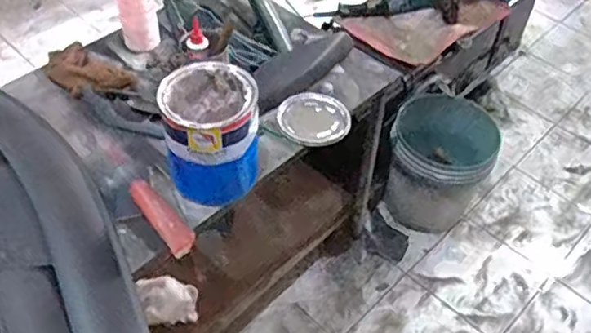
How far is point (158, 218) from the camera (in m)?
1.033
